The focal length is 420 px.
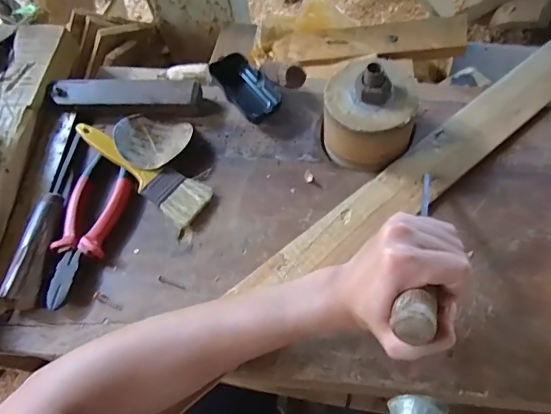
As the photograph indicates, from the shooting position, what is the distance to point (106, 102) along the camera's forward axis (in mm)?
539

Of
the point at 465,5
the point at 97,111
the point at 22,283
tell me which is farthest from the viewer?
the point at 465,5

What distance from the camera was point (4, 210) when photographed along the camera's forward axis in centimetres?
48.3

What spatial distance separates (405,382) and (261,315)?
0.156m

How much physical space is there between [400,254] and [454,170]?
22.6 centimetres

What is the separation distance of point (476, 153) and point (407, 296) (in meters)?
0.265

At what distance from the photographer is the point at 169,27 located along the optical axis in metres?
0.805

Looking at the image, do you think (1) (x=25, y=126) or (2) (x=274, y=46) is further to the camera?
(2) (x=274, y=46)

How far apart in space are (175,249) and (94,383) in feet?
0.549

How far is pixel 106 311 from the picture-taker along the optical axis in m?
0.435

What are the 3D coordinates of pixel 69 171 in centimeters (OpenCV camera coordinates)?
(-24.2, -4.2, 51.1)

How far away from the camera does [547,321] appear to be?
1.258ft

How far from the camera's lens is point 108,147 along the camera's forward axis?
0.486m

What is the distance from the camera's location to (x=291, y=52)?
682mm

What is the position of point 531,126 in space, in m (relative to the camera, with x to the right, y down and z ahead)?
(0.303, -0.095, 0.482)

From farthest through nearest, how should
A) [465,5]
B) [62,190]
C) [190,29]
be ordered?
[465,5]
[190,29]
[62,190]

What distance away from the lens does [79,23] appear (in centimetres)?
73.4

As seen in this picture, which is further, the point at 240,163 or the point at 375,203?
the point at 240,163

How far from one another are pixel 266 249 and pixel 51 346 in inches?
9.11

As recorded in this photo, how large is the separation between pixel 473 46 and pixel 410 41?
151mm

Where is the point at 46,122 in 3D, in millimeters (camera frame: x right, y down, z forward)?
(-282, -104, 538)

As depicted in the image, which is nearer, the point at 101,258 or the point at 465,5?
the point at 101,258

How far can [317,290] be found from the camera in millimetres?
342
